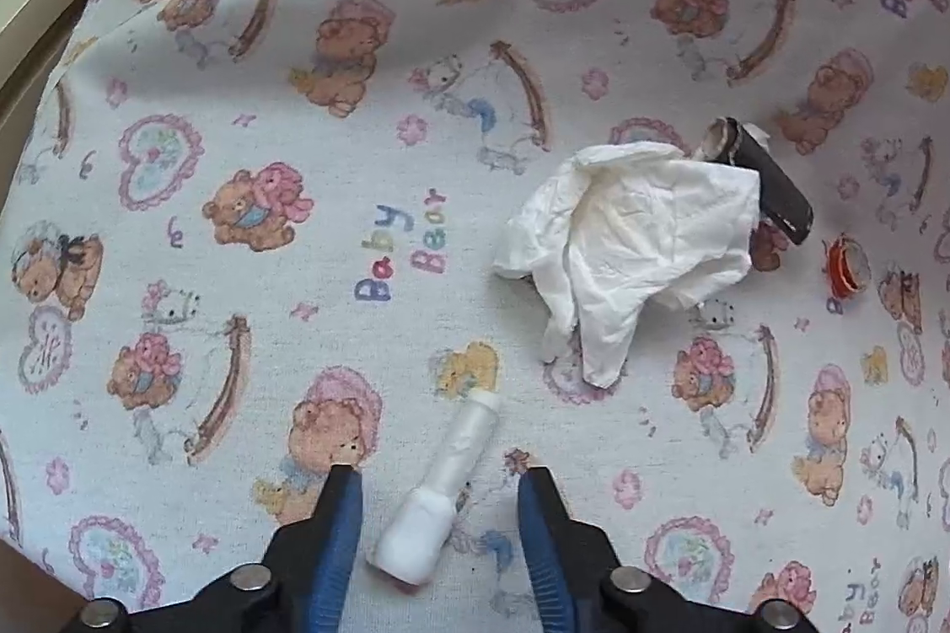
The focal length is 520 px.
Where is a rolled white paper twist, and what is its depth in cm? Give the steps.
Location: (443, 497)
Edge pixels: (395, 579), (477, 388)
Span in the image = √((477 - 395)² + (579 - 388)²) = 208 px
Real span ≈ 5.4 cm
Depth = focal length × real span / span in the image = 520 × 5.4 / 208 = 13.5 cm
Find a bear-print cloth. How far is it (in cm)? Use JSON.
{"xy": [287, 139], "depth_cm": 15.0}
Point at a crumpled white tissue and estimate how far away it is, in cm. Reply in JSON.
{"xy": [637, 236], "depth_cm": 12.9}
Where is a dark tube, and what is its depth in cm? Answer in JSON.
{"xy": [768, 181], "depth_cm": 12.2}
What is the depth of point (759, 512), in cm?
13.4
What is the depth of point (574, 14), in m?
0.14
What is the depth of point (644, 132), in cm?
15.5
